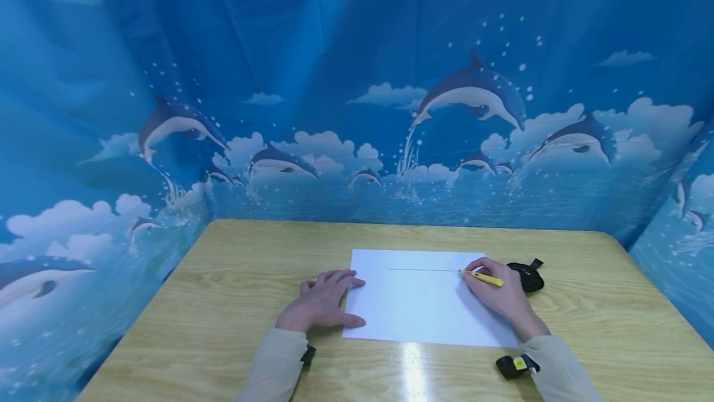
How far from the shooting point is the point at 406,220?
0.664 meters

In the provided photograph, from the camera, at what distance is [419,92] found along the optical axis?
449 millimetres

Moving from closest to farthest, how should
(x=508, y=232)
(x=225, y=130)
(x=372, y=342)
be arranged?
(x=372, y=342), (x=225, y=130), (x=508, y=232)

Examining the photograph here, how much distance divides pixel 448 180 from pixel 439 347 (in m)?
0.349

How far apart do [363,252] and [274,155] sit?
1.004 ft

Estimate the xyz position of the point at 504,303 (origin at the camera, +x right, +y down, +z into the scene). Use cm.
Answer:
(23.4, 17.9, 42.0)

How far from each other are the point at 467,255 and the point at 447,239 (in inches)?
2.46

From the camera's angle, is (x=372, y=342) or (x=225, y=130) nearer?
(x=372, y=342)

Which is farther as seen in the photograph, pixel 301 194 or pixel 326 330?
pixel 301 194

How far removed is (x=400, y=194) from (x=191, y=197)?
474mm

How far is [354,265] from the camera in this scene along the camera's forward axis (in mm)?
581

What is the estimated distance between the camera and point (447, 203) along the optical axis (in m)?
0.611

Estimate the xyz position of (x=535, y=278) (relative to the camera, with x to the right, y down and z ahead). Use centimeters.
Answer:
(34.9, 16.8, 52.0)

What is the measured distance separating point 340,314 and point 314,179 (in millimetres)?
315

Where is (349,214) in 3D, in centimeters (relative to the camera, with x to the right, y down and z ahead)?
(-2.0, 3.6, 66.7)

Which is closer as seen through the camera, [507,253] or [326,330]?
[326,330]

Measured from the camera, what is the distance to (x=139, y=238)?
1.698 ft

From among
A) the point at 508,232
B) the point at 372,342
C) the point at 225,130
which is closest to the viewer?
the point at 372,342

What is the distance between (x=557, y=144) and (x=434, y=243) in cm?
32.3

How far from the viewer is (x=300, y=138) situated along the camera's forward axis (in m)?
0.520

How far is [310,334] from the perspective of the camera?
1.547 feet

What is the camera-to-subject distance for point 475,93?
0.446m

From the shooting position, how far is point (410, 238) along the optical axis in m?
0.637
